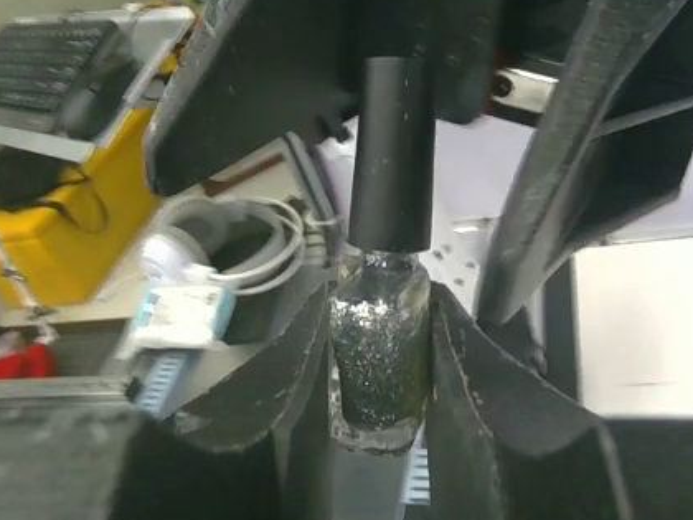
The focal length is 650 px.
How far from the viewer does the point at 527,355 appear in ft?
1.92

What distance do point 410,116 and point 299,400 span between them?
2.13 inches

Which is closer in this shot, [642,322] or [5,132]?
[642,322]

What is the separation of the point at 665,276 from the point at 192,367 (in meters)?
0.59

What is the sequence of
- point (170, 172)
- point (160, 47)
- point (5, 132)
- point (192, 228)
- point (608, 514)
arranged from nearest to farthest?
1. point (608, 514)
2. point (170, 172)
3. point (160, 47)
4. point (5, 132)
5. point (192, 228)

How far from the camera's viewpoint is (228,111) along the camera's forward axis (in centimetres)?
13.1

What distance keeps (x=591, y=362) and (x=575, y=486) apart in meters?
0.67

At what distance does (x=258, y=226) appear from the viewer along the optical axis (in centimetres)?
96.3

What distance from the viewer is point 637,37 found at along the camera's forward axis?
0.312ft

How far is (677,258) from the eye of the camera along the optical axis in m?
0.72

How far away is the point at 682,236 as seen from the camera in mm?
747

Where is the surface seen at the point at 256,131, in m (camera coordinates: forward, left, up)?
(0.144, 0.020, 0.029)

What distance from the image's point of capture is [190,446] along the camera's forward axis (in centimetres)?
4.3

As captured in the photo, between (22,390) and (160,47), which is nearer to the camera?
(160,47)

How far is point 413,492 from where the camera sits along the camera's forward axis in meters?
0.62

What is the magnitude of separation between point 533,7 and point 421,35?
0.03m

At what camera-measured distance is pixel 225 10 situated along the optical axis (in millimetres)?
121

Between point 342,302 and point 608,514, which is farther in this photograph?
point 342,302

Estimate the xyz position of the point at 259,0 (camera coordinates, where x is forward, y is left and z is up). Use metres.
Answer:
(0.124, 0.017, 0.051)

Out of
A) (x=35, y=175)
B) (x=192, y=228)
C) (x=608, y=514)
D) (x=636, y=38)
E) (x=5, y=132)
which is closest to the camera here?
(x=608, y=514)

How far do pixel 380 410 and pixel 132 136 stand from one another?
9.219 feet

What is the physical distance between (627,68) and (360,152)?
0.05 metres

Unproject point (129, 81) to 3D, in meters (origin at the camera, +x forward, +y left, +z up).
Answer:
(0.645, 0.216, 0.178)
